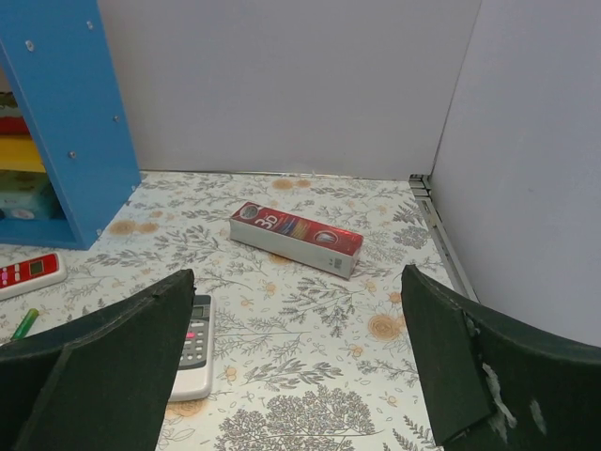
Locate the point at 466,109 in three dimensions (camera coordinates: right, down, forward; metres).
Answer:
(0.278, -0.202, 0.615)

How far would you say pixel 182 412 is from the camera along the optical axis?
1.197 feet

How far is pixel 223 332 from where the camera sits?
44.2cm

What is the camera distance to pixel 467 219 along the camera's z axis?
0.594 meters

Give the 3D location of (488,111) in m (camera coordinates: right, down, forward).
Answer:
(0.278, -0.175, 0.542)

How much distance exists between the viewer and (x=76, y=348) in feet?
0.236

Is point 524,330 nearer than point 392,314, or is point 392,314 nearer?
point 524,330

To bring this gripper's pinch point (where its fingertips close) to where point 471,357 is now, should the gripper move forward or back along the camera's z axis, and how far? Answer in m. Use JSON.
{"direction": "back", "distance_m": 0.061}

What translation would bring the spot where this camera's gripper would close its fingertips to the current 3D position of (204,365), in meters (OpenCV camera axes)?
(-0.101, 0.124, 0.240)

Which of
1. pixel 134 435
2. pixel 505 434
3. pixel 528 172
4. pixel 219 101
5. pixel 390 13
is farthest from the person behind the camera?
pixel 219 101

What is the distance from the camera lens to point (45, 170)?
459 mm

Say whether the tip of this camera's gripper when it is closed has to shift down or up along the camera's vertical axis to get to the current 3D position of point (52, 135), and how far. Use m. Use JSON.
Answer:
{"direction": "up", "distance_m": 0.135}

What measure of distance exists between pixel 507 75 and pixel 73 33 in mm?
582

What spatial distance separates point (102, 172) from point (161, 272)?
7.68 inches

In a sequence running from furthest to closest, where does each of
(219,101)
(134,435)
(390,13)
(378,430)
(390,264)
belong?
(219,101)
(390,13)
(390,264)
(378,430)
(134,435)

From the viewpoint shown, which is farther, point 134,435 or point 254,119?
point 254,119

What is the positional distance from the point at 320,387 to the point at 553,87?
41.7cm

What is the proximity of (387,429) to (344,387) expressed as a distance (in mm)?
58

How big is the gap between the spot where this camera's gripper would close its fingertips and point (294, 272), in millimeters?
380

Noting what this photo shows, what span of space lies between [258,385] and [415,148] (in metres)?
0.546

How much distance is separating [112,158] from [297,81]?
1.117 ft

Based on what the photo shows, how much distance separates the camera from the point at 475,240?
561 mm

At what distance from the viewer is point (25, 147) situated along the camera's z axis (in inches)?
19.01

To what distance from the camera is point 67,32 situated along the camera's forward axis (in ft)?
1.533

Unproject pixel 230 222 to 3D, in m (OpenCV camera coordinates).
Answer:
(-0.106, -0.011, 0.558)

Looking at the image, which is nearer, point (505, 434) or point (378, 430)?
point (505, 434)

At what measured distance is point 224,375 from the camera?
1.309 feet
